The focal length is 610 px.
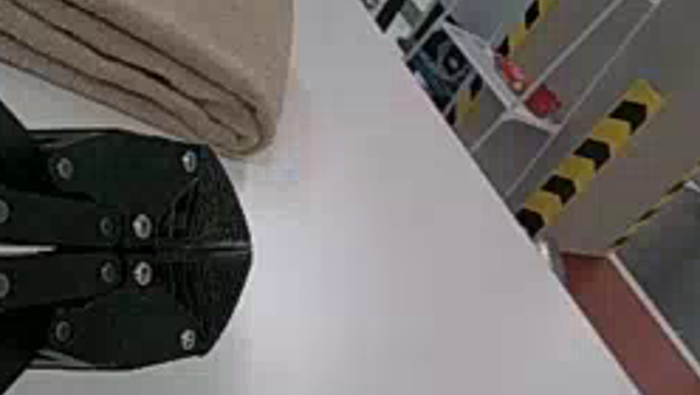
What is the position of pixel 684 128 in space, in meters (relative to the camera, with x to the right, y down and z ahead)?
(1.311, -0.279, 2.251)

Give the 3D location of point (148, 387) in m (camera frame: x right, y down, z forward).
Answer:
(-0.076, 0.073, 0.244)

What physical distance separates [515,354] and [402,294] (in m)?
0.088

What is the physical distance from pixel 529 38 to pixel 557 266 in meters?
0.959

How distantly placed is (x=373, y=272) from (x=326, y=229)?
1.52 inches

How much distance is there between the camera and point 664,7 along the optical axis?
78.97 inches

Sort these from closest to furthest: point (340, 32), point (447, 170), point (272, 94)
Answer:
point (272, 94)
point (447, 170)
point (340, 32)

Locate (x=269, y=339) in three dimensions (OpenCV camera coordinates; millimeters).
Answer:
(-36, 67, 290)

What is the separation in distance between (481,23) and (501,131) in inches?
21.05

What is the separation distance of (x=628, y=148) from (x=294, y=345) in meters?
2.230

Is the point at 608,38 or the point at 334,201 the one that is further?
the point at 608,38

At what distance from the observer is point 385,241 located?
0.405 m

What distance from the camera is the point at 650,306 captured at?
2.827m

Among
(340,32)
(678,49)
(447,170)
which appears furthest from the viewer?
(678,49)

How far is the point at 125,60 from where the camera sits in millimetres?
357

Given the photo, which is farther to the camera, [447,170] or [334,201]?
[447,170]

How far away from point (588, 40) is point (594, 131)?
348 mm

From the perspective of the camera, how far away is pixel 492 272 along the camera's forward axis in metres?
0.445

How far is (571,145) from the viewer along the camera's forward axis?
7.304 feet

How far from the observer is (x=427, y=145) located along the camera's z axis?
553 mm

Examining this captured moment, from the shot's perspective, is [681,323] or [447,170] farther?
[681,323]

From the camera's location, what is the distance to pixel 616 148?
84.10 inches

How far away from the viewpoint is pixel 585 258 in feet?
9.190
